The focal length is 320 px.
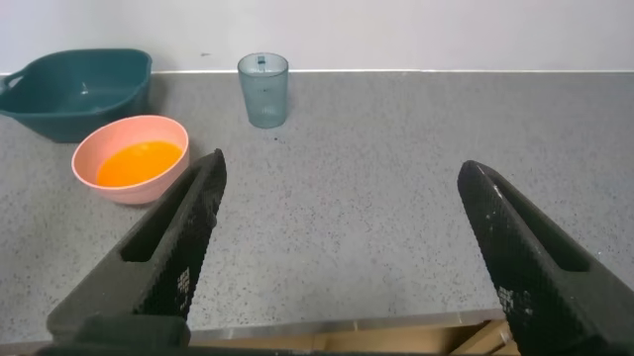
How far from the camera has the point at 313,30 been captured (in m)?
0.67

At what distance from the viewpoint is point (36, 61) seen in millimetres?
564

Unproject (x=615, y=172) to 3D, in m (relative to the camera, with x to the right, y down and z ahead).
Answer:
(0.509, -0.015, 0.538)

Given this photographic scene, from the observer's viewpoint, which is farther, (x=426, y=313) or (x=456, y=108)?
(x=456, y=108)

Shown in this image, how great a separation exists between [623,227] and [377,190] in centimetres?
35.5

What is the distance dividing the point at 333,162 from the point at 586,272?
0.47 meters

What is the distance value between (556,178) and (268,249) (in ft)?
1.57

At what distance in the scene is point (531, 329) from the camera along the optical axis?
0.260 feet

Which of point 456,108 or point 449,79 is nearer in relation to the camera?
point 456,108

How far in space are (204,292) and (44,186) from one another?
32.1 cm

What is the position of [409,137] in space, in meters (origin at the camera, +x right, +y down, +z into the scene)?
(0.172, -0.079, 0.584)

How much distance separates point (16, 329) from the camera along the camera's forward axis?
1.124 feet

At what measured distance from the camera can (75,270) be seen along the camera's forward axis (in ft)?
1.28

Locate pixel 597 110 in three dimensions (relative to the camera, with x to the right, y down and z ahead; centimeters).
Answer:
(59.3, -15.0, 66.7)

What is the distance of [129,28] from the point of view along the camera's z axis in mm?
639

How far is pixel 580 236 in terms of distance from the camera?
44.7 cm

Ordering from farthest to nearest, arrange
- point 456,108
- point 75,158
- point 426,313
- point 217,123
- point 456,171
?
point 456,108 → point 217,123 → point 456,171 → point 75,158 → point 426,313

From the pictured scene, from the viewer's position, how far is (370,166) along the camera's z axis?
530 millimetres

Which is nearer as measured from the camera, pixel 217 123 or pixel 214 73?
pixel 217 123

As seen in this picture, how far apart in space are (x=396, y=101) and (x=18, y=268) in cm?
65.8

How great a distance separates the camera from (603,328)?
0.06 metres

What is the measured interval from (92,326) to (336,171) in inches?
18.46

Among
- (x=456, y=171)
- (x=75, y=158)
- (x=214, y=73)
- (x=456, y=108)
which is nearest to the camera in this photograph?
(x=75, y=158)
